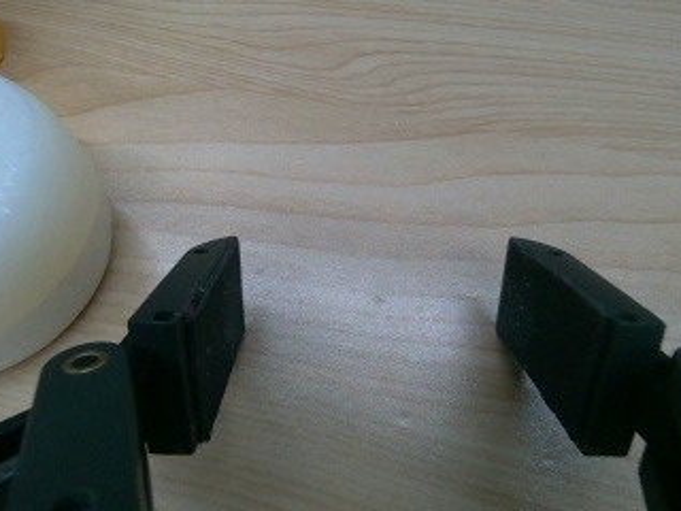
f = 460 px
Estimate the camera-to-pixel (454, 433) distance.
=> Estimated at 9.6 centimeters.
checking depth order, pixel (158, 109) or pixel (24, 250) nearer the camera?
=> Should be pixel (24, 250).
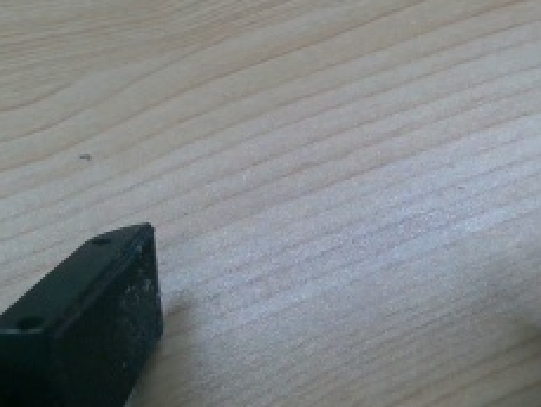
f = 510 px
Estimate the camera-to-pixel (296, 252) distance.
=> Estimated at 11.4 centimeters.
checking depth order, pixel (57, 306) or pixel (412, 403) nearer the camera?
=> Should be pixel (57, 306).
